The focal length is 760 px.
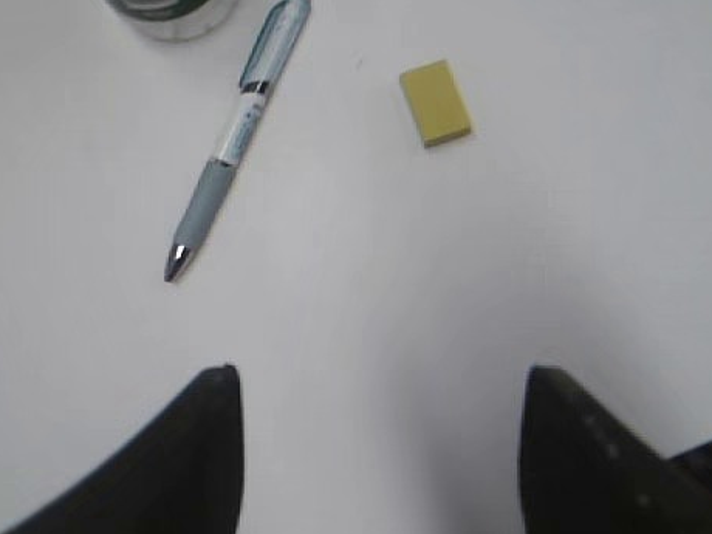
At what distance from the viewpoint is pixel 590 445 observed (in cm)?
9.3

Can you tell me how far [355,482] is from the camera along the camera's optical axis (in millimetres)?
303

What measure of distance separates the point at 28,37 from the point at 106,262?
11.1 cm

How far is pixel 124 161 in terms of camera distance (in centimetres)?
32.9

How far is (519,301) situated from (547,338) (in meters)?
0.018

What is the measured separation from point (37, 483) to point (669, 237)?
0.271 meters

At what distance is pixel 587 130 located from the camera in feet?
1.030

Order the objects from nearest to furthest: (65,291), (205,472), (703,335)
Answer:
(205,472) → (703,335) → (65,291)

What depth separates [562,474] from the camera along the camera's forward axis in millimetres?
99

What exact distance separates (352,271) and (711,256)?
0.468ft

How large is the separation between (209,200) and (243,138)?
0.030 m

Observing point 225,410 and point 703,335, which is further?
point 703,335

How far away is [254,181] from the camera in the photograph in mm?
323

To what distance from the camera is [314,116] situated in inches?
12.79

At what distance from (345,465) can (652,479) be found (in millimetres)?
228

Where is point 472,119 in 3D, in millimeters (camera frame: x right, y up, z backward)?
(50, 62, -319)

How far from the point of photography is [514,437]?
0.300m

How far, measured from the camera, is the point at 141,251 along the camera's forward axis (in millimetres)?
323

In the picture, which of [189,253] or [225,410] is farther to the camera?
[189,253]

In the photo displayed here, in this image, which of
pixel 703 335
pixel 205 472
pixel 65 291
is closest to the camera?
pixel 205 472

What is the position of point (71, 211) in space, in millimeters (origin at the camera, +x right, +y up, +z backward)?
(-122, 24, -328)

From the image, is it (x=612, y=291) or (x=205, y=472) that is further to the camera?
(x=612, y=291)

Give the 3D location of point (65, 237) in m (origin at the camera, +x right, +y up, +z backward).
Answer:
(-0.124, 0.013, -0.326)
